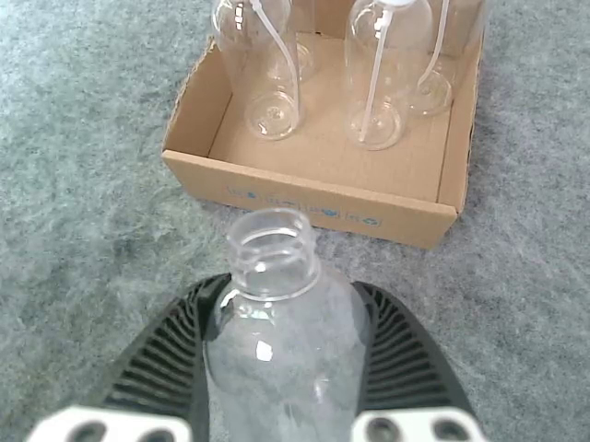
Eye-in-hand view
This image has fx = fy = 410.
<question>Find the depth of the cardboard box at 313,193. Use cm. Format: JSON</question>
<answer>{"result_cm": 21.7}</answer>
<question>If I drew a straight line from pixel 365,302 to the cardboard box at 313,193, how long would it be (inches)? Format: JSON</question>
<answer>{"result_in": 4.1}</answer>
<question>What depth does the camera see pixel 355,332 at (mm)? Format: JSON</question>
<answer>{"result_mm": 113}</answer>
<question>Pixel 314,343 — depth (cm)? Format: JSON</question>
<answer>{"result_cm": 11.1}</answer>
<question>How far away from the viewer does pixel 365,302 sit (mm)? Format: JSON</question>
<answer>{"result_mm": 120}</answer>
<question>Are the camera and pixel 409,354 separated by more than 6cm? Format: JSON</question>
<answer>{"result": true}</answer>
